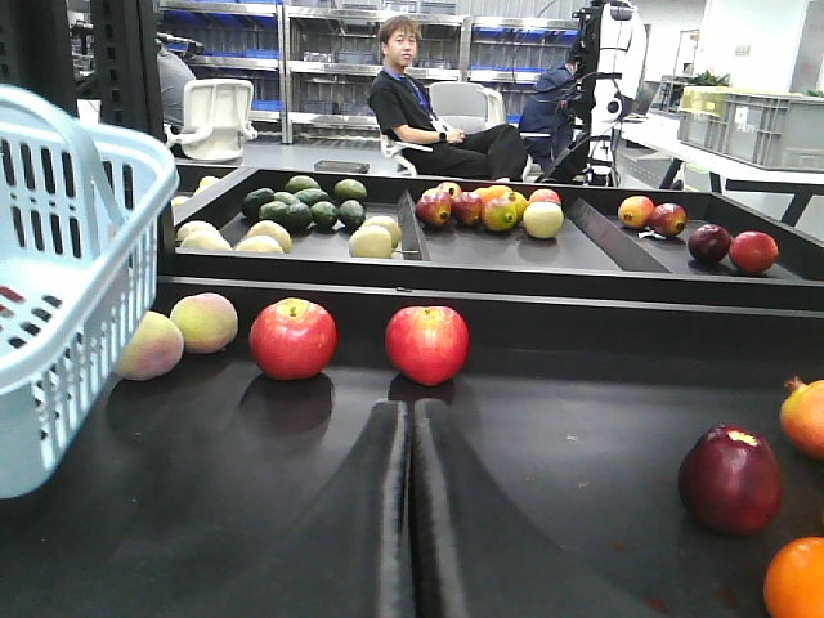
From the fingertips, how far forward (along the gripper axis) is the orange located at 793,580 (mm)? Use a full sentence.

Looking down the gripper's axis, the fingertips are behind the orange located at 793,580 by 216 millimetres.

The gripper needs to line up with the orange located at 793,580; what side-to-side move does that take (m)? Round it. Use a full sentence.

The side offset from the fingertips to the orange located at 793,580 works out to 0.25 metres to the right.

